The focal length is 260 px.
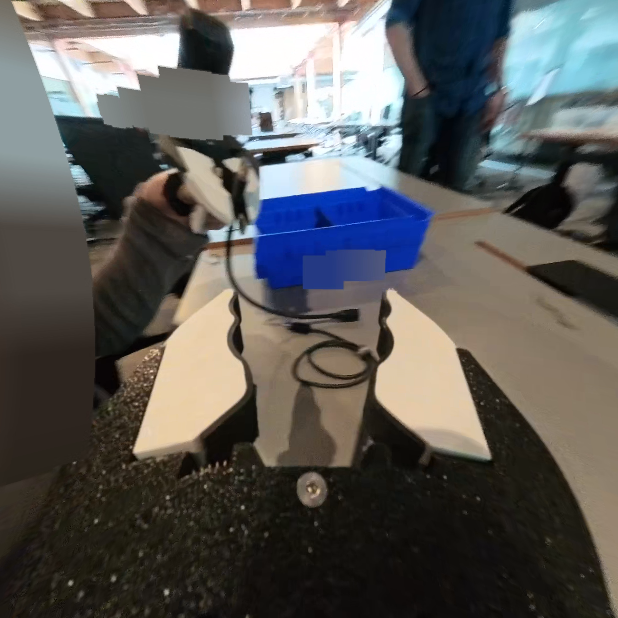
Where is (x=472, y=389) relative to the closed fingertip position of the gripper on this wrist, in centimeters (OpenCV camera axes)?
(4.7, 3.3, -6.9)

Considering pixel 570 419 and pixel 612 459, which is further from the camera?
pixel 570 419

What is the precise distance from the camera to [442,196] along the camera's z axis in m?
0.798

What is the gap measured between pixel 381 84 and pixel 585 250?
5880 mm

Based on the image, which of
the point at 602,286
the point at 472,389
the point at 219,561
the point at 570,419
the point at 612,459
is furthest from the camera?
the point at 602,286

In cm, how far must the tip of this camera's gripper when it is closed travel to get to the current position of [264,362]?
20.0

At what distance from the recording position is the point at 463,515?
0.046 m

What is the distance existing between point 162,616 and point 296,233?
382mm

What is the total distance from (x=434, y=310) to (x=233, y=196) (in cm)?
30.8

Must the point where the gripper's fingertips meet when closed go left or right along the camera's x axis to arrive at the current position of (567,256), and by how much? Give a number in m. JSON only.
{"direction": "right", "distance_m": 0.469}

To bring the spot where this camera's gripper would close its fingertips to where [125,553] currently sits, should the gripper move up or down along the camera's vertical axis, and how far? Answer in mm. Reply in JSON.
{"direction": "down", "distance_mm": 49}

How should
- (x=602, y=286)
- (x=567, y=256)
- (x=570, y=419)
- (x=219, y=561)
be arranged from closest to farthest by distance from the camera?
(x=219, y=561) → (x=570, y=419) → (x=602, y=286) → (x=567, y=256)

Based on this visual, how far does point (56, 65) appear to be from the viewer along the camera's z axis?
4.310m

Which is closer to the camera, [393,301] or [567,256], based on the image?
[393,301]

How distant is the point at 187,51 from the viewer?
0.216m

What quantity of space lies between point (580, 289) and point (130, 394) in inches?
21.93

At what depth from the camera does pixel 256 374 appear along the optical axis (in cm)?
30.6

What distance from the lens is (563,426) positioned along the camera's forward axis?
231 mm

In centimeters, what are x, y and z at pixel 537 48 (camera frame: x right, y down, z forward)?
(317.2, -361.8, 359.6)

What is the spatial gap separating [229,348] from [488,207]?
32.39 inches

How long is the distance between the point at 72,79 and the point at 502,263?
7.049m

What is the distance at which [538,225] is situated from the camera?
202.6 centimetres

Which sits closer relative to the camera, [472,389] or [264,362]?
[472,389]

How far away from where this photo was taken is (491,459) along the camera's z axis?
58 millimetres

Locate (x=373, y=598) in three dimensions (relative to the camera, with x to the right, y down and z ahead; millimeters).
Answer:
(9, 42, 38)

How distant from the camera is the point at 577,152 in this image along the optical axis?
1.477 meters

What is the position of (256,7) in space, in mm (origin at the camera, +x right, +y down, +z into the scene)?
(-968, -5512, 4741)
